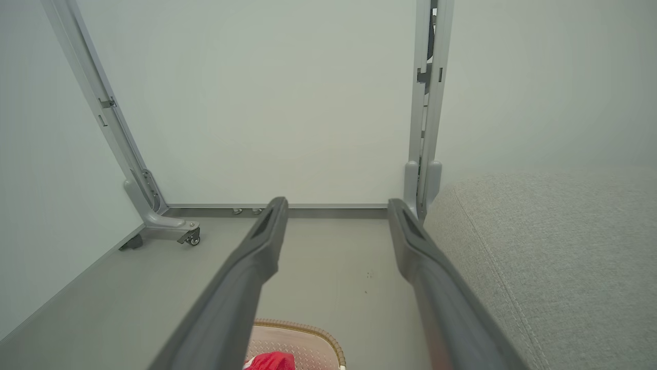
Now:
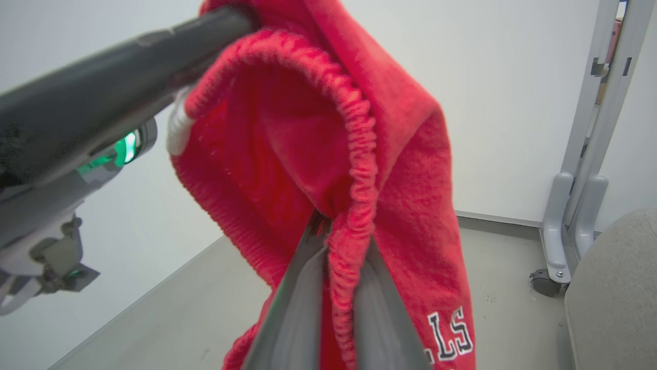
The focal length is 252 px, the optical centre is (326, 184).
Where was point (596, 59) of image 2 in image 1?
[419, 69]
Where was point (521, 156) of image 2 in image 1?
[380, 151]
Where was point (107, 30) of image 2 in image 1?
out of view
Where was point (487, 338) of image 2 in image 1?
[369, 310]
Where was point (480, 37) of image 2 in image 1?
[333, 51]
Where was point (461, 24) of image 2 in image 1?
[316, 39]
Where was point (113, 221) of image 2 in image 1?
out of view
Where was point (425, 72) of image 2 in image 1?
[293, 80]
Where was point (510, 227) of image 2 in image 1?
[384, 212]
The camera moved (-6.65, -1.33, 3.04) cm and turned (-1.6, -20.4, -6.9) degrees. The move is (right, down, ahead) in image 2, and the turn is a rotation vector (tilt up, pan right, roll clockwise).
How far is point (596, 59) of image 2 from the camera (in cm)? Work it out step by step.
In image 1: (419, 69)
Lens distortion: too large to triangulate
Depth ≈ 48.2 cm
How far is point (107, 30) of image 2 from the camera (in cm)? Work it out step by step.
In image 1: out of view, so can't triangulate
Depth ≈ 55.1 cm
